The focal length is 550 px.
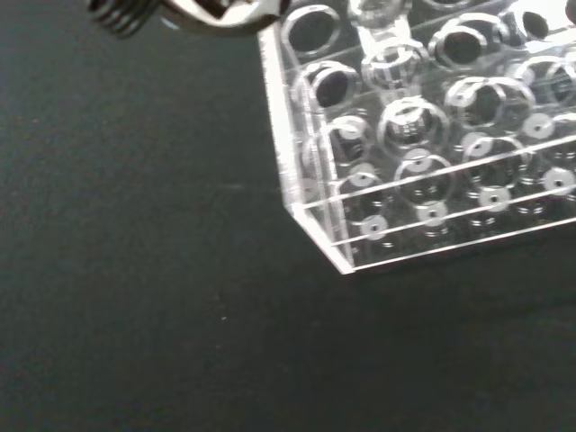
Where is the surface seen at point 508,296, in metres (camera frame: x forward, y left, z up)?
(0.206, -0.081, -0.030)

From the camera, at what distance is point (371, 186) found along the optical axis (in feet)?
0.778

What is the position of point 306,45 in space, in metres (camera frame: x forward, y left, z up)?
(0.278, -0.008, 0.087)

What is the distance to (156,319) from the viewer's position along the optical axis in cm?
24.9

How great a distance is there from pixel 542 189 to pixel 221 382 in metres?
0.148

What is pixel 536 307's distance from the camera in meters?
0.202

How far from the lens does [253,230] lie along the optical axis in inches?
9.84

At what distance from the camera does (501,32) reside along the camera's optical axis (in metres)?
0.245

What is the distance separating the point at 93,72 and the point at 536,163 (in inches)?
9.53

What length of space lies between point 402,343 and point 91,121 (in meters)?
0.206

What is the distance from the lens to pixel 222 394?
0.744ft

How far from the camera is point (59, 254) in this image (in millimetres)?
279

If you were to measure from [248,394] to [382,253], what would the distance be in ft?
0.260

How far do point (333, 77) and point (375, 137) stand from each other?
4.0 centimetres

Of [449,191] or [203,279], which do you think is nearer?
[449,191]

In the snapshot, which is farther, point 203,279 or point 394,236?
point 203,279

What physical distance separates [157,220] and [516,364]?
17.0 centimetres

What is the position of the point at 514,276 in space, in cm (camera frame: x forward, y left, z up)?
(20.8, -8.4, -2.3)

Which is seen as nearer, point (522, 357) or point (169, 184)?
point (522, 357)

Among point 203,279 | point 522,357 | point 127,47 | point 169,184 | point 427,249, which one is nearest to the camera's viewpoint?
point 522,357

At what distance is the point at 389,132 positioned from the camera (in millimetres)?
246

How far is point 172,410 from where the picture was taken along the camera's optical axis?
0.231 m

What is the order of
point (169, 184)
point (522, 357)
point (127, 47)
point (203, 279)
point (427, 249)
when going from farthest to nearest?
1. point (127, 47)
2. point (169, 184)
3. point (203, 279)
4. point (427, 249)
5. point (522, 357)
